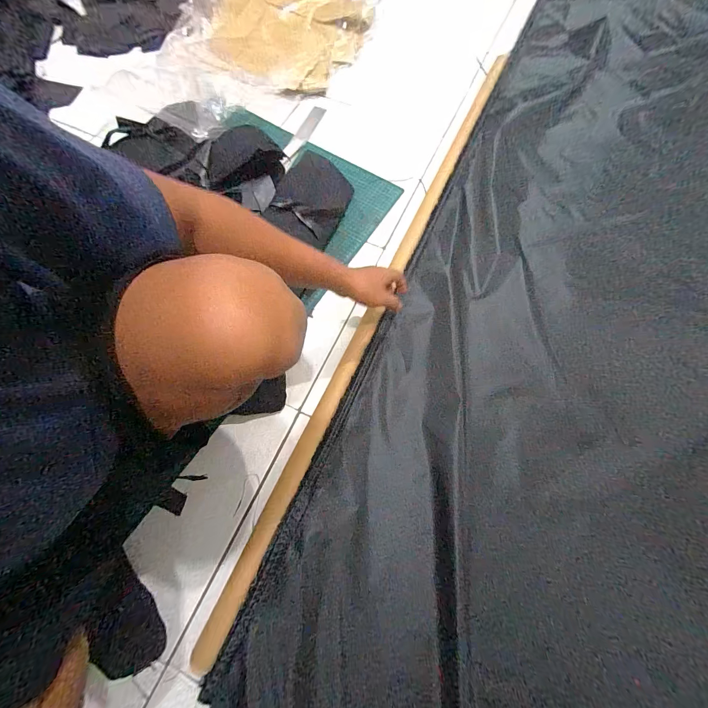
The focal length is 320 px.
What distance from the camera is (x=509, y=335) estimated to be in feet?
2.04

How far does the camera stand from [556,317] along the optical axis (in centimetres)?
63.7

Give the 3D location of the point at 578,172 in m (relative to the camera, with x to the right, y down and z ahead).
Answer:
(0.553, -0.446, 0.780)

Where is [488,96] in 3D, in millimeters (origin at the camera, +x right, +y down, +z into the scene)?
(364, -693, 855)

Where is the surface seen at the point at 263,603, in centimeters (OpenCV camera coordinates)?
(-13.0, 36.0, 45.8)

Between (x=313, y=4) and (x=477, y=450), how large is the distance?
139.1 centimetres

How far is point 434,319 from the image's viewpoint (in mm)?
633

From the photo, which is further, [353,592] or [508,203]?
[508,203]

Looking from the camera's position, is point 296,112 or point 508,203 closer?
point 508,203

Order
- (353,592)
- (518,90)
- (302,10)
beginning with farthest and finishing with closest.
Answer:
1. (302,10)
2. (518,90)
3. (353,592)

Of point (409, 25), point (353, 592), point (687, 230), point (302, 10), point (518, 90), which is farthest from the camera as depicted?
point (409, 25)

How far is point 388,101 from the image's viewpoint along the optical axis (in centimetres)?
110.9

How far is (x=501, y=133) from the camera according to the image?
800 millimetres

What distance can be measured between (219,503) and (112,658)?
0.21 metres

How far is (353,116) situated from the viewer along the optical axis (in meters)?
0.95

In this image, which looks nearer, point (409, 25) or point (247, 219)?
point (247, 219)

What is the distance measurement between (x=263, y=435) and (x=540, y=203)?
31.83 inches

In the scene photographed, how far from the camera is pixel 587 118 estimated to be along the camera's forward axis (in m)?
0.86

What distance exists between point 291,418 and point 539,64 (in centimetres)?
120.0

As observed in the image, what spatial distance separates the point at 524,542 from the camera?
435 millimetres

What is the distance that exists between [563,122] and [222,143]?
0.87 meters

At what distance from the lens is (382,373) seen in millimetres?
592

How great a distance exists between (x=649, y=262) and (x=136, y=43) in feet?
4.85
